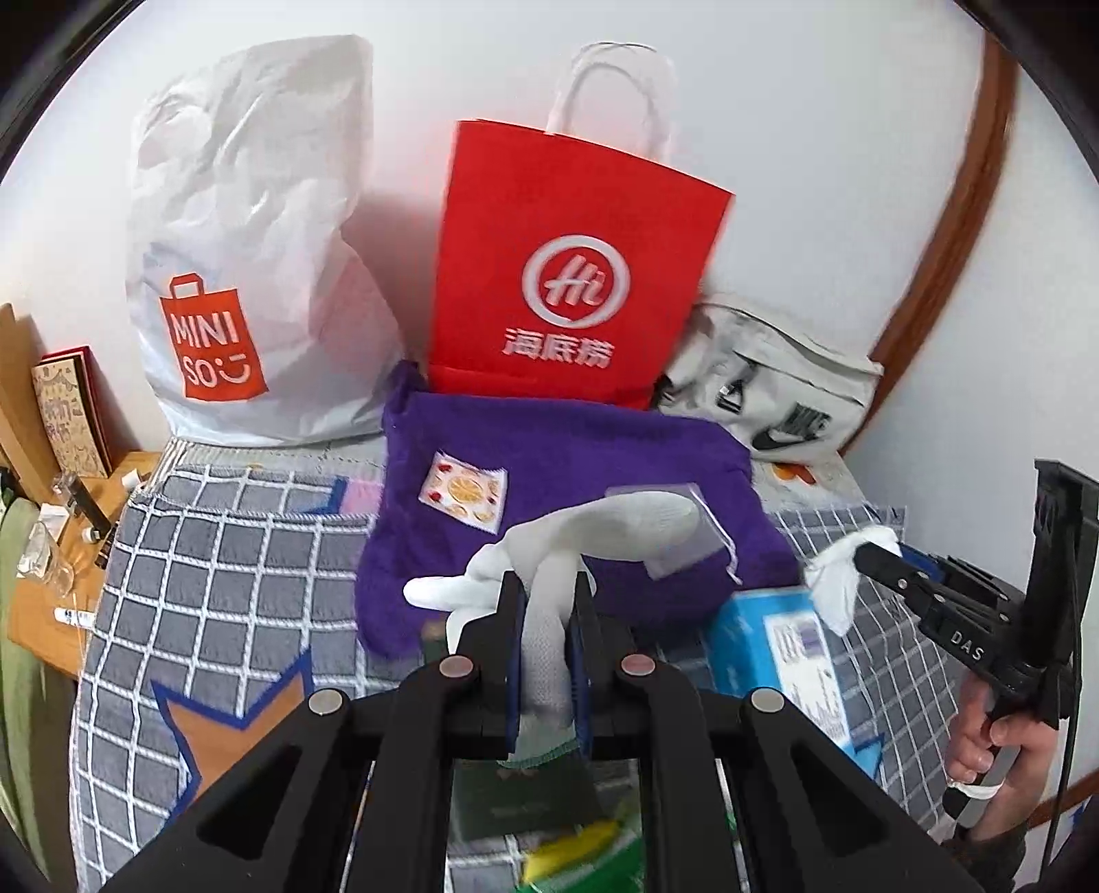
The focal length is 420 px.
which one is shorter in length in real life, the red paper bag at column 574, row 249 or the small fruit-print packet at column 471, row 494?
the small fruit-print packet

If the purple towel at column 562, row 450 were picked up and set down at the white plastic bag at column 268, row 336, which way would it have moved across the image: left or right?
left

The red paper bag at column 574, row 249 is fixed in place; which horizontal direction should the white plastic bag at column 268, row 336 be shifted to reach it?
right

To get the white plastic bag at column 268, row 336 over to the small fruit-print packet at column 471, row 494, would it have to move closer to the camera or farther from the camera?
farther

